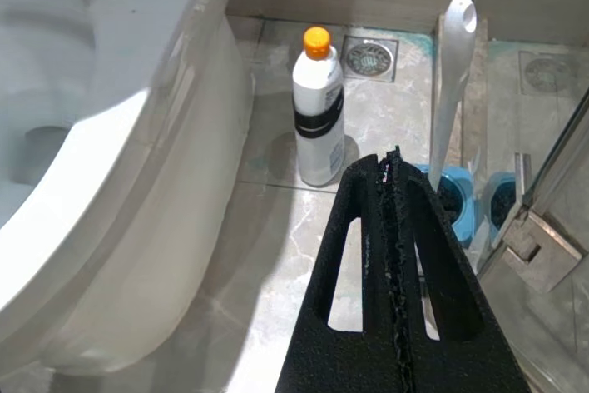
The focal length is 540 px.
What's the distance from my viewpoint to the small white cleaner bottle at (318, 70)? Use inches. 25.3 inches
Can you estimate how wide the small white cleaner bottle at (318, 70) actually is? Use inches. 2.6 inches
